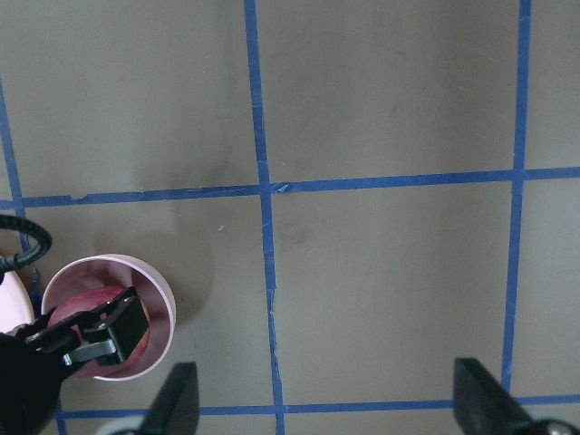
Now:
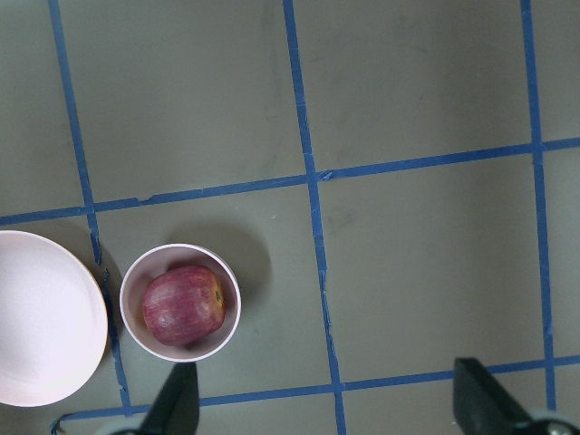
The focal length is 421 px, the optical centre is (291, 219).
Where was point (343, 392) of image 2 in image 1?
[286, 415]
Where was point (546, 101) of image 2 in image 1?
[534, 123]
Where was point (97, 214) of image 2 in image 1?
[26, 210]
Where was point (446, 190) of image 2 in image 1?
[412, 214]
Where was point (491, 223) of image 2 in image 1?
[458, 253]
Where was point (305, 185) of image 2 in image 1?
[257, 196]
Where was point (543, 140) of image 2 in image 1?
[526, 167]
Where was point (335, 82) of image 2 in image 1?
[298, 83]
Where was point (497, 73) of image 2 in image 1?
[482, 88]
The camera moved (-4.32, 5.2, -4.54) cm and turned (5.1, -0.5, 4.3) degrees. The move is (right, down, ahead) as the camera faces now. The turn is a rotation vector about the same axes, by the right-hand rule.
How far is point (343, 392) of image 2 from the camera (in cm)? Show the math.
Match in image 1: (286, 415)
Lens distortion: small
With the camera's turn undone = (286, 415) rotated by (-5.1, 0.5, -4.3) degrees = (306, 462)
Disparity in y = 462 - 392 = 70 px
Pixels from centre = 462 - 219 = 243 px
Depth = (focal length × move down - pixels from centre × move ahead) / disparity = (421 × 5.2 - 243 × (-4.54)) / 70 = (2189.2 - (-1103.22)) / 70 = 3292.42 / 70 = 47.0 cm
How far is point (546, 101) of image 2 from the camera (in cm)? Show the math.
Match in image 1: (534, 123)
Lens distortion: small
With the camera's turn undone = (534, 123) rotated by (-5.1, 0.5, -4.3) degrees = (528, 144)
Disparity in y = 144 - 101 = 43 px
Pixels from centre = 144 - 219 = -75 px
Depth = (focal length × move down - pixels from centre × move ahead) / disparity = (421 × 5.2 - (-75) × (-4.54)) / 43 = (2189.2 - 340.5) / 43 = 1848.7 / 43 = 43.0 cm
